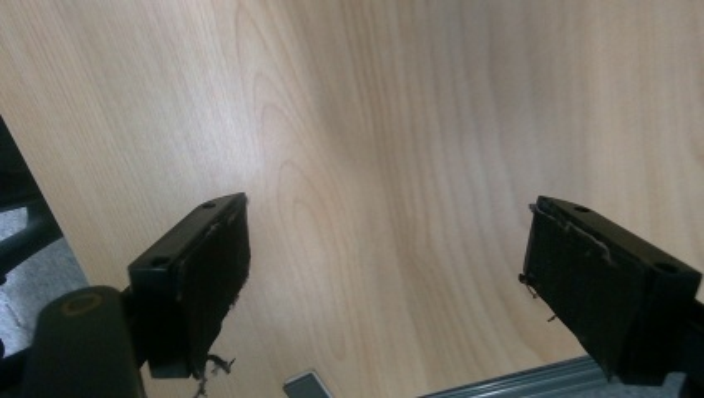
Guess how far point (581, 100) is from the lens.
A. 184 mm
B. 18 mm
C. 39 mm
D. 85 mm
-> A.
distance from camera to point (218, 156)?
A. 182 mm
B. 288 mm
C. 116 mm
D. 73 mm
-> A.
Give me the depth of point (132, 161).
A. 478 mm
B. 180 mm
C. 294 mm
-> B.
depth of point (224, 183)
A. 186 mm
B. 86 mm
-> A.
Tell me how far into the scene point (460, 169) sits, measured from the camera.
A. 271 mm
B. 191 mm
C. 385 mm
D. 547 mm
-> B.
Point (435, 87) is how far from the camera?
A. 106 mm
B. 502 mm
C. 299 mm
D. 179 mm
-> D.
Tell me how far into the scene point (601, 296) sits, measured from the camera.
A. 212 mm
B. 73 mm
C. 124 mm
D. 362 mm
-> B.
